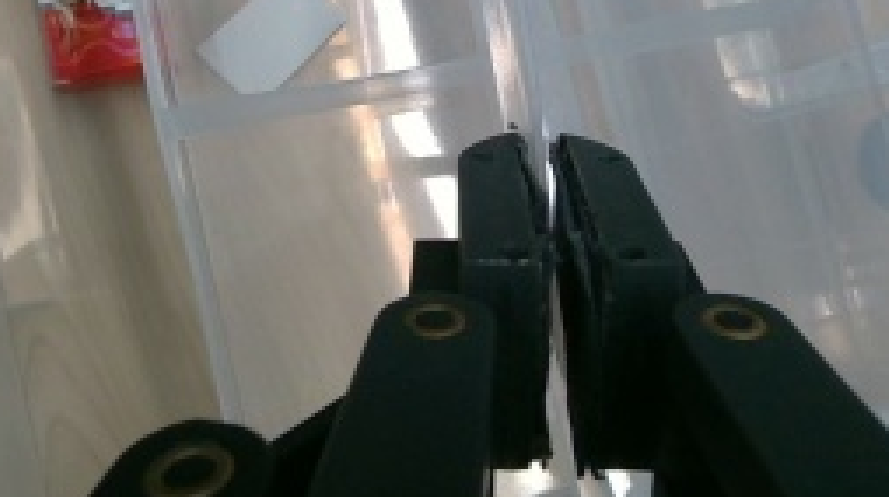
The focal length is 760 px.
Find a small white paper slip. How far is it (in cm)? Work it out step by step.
Pixel: (278, 29)
Edge pixels: (247, 8), (299, 64)
Apparent span = √((299 − 247)² + (64 − 8)²) = 76 px
Actual span ≈ 3.0 cm
Depth = focal length × actual span / apparent span = 760 × 3.0 / 76 = 30.0 cm
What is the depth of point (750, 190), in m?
0.317
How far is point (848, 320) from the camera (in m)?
0.311
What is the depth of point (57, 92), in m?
0.273
